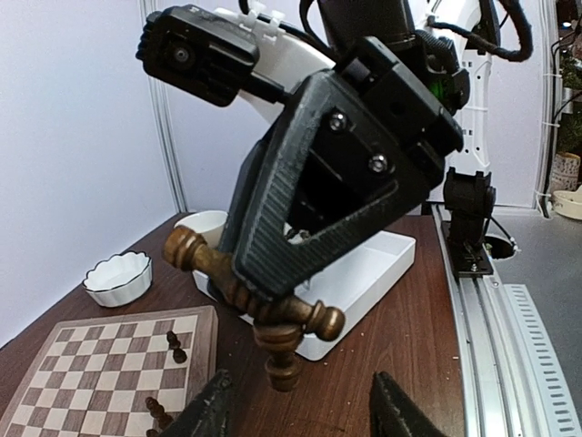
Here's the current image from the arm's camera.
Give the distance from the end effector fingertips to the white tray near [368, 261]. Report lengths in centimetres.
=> About 43 centimetres.
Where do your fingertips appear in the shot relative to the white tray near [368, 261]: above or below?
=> Below.
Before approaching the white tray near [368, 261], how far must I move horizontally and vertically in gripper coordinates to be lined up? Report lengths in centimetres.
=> Right 11 centimetres, down 17 centimetres.
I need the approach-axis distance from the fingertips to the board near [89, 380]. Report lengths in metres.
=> About 0.11 metres.
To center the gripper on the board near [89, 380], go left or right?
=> Left.
